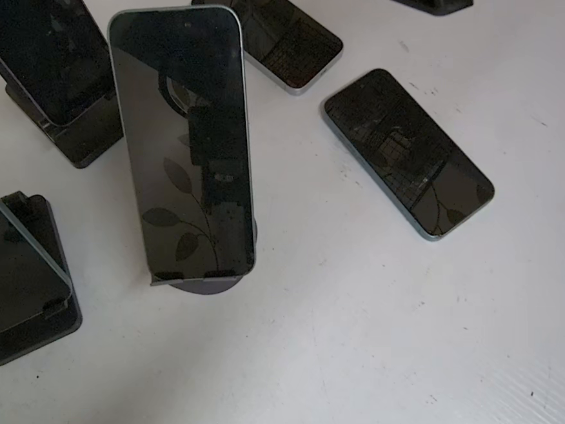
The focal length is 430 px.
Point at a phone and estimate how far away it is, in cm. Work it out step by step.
Location: (184, 153)
Opposite edges: (174, 7), (196, 294)
Size in the image = √((196 − 174)² + (294 − 7)²) = 288 px
Real size ≈ 18.1 cm
Depth = focal length × real size ÷ size in the image = 430 × 18.1 ÷ 288 = 27.0 cm
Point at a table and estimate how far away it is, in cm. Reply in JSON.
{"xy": [317, 408], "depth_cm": 29.7}
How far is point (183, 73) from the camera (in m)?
0.235
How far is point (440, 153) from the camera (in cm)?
35.3
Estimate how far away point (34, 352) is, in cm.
31.6
